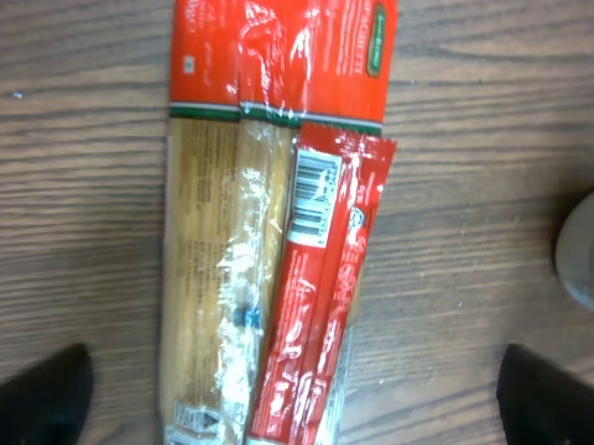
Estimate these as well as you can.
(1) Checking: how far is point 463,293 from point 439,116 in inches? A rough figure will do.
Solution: 3 inches
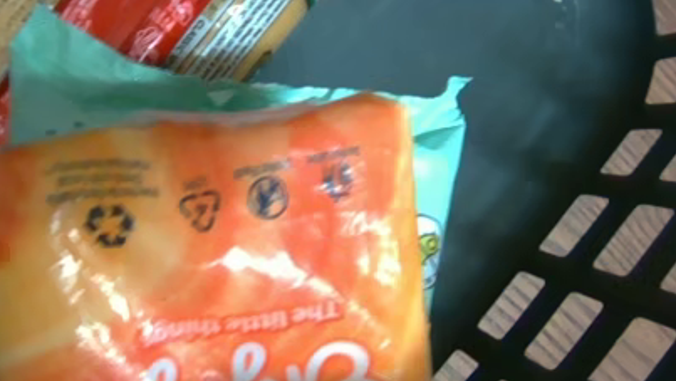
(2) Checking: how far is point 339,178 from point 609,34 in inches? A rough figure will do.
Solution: 8 inches
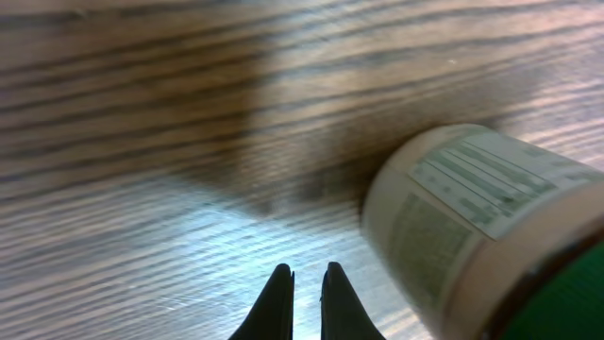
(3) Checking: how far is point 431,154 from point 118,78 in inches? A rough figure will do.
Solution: 4 inches
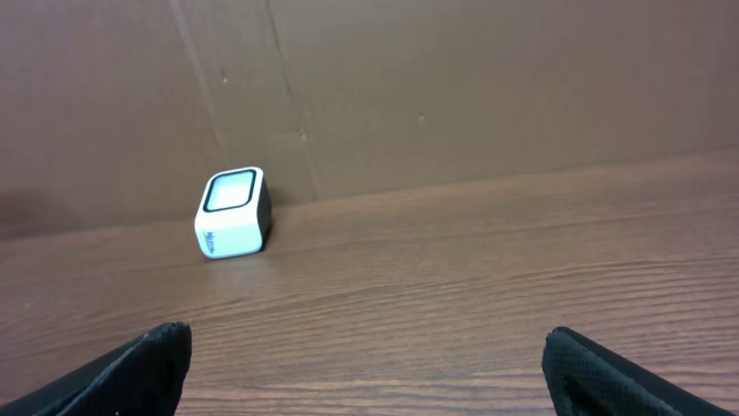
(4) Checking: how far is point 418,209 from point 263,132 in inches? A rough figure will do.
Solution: 11 inches
